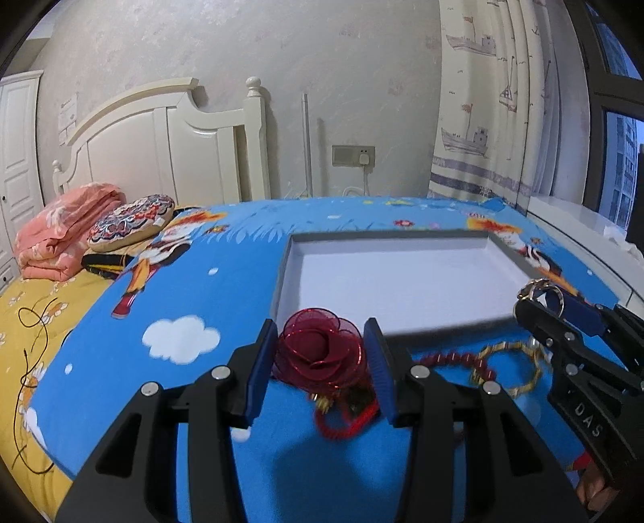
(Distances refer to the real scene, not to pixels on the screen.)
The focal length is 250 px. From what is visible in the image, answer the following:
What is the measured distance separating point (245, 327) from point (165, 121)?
1.087 metres

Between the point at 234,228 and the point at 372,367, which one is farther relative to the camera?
the point at 234,228

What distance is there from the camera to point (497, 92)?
45.5 cm

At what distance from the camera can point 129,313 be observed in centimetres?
22.4

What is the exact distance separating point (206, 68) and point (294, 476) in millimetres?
1239

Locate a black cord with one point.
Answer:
(25,353)

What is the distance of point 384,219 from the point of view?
0.433 meters

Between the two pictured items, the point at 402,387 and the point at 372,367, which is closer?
the point at 402,387

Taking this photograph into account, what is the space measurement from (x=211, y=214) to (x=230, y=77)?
739 millimetres

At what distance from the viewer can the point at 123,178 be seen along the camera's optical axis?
90.4 centimetres

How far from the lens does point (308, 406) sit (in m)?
0.147

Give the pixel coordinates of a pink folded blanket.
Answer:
[65, 229]

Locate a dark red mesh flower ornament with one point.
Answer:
(317, 354)

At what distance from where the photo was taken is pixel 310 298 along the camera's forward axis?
244mm

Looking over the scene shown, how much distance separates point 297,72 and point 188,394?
1.068 m

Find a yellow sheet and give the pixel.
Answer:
[24, 322]

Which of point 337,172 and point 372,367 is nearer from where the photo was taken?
point 372,367

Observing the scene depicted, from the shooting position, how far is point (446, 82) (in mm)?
585

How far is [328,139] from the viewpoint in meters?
0.908

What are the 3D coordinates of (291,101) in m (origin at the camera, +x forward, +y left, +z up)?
(0.829, 0.119, 0.646)

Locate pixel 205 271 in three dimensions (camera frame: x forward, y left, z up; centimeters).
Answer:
(30.1, 15.1, -0.9)

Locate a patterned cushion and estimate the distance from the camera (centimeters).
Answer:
(129, 221), 60.5 centimeters
